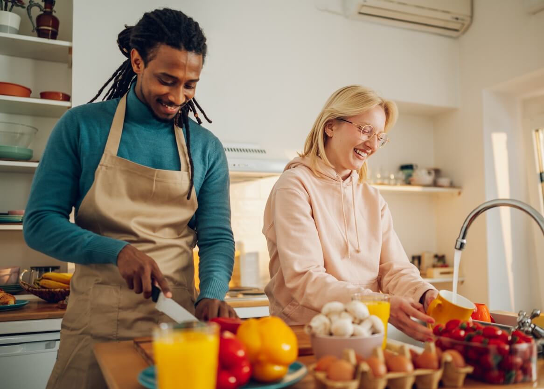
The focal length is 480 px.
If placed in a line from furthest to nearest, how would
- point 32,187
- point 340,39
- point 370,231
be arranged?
point 340,39, point 370,231, point 32,187

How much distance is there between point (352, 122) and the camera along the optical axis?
1.58m

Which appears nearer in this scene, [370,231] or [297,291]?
[297,291]

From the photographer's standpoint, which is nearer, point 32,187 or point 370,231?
point 32,187

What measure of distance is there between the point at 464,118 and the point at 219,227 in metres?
3.01

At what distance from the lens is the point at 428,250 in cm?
400

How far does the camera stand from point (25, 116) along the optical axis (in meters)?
2.90

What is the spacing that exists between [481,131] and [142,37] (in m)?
3.03

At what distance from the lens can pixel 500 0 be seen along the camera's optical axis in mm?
3482

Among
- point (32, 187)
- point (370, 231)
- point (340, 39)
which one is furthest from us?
point (340, 39)

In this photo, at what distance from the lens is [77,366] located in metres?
1.17

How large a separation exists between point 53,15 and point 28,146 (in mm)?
828

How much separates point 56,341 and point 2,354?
0.22 m

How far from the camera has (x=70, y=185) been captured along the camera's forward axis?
3.95 feet

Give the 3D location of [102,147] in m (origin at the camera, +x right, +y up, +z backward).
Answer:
(-0.44, 0.12, -1.25)

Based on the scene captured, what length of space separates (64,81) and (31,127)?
0.47 meters

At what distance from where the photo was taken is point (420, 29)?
12.4ft

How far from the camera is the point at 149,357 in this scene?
87 centimetres

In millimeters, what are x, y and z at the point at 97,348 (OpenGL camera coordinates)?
(-380, -335, -1044)

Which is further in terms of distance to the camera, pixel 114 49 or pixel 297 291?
pixel 114 49

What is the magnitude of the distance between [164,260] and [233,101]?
208 centimetres

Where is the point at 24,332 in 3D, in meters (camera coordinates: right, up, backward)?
(-1.11, -0.62, -2.16)

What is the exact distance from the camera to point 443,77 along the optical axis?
381 centimetres
